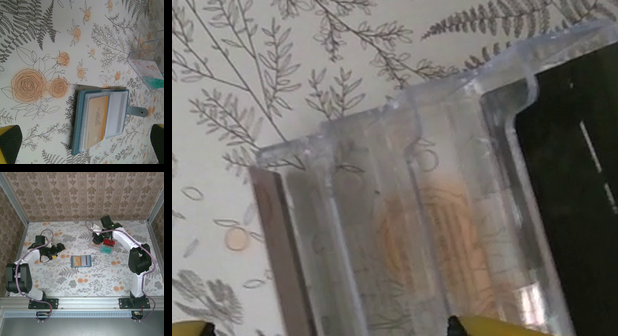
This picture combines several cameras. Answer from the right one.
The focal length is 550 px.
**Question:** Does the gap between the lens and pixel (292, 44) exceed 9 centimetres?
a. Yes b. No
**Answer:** a.

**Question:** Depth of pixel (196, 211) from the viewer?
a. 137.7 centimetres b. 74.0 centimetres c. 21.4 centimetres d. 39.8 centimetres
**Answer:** c.

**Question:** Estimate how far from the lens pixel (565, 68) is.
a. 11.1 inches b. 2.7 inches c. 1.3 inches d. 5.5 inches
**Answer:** d.

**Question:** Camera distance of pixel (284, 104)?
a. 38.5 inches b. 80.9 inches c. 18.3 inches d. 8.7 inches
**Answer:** d.

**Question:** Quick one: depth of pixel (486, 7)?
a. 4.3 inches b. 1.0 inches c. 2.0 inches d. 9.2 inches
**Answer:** d.

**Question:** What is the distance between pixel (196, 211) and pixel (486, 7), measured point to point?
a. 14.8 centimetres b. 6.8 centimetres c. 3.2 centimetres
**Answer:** a.

